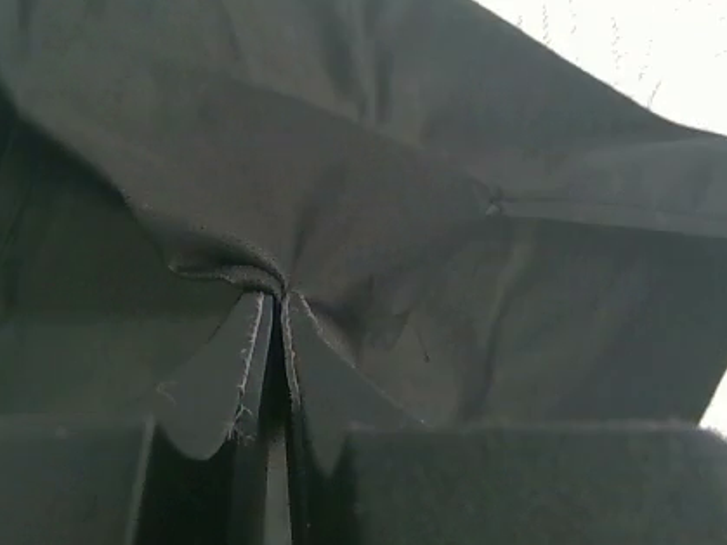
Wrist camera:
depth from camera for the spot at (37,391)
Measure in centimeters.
approx. 22.7 centimeters

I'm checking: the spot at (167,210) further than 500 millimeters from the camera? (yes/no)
no

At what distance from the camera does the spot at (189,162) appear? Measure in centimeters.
approx. 23.4 centimeters

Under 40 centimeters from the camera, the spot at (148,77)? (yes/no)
yes

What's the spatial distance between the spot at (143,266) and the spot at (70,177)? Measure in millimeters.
approx. 41 millimeters

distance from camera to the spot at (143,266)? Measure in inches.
approx. 9.4 inches

